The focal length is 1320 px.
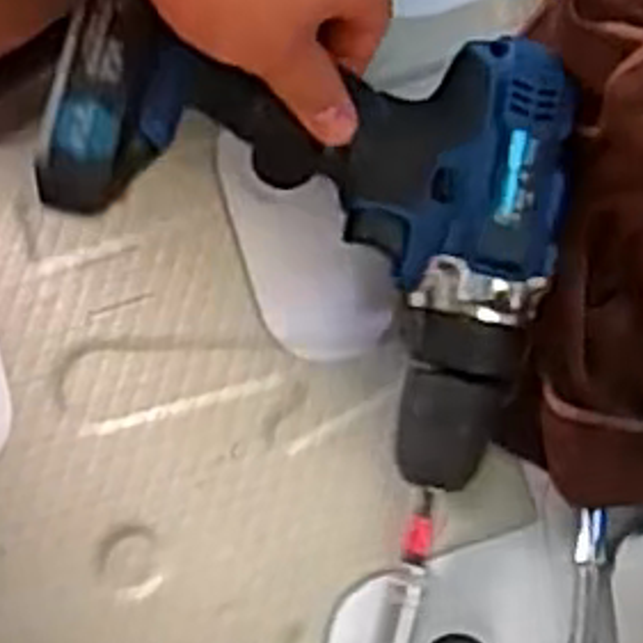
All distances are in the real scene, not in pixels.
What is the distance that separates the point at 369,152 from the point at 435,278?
0.189 ft

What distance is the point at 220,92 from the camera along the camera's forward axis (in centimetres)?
51.9

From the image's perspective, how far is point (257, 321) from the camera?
0.590 metres

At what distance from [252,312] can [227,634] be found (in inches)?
5.49

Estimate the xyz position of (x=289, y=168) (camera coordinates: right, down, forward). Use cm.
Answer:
(-1.4, -7.0, 60.7)

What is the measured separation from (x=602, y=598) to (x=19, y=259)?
0.977 feet

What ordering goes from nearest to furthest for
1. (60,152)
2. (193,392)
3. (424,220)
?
(60,152)
(424,220)
(193,392)

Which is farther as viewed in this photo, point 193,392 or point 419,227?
point 193,392

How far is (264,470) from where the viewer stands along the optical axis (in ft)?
1.891

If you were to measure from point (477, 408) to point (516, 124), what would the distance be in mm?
116

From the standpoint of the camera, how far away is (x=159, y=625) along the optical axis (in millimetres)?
570

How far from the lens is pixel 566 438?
1.718ft

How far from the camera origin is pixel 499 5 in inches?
23.87

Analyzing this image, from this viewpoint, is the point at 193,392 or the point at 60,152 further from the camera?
the point at 193,392

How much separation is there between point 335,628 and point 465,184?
7.61 inches

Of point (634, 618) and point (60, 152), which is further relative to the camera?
point (634, 618)

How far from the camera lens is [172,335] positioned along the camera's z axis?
592 millimetres

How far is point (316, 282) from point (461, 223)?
0.094m

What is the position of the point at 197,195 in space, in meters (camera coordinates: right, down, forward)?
(-0.056, -0.057, 0.610)

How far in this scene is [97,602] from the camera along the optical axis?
1.887ft

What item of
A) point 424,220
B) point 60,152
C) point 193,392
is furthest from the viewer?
point 193,392

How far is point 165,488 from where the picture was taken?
58.2 cm

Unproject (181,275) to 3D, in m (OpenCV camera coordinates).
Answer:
(-0.062, -0.020, 0.598)
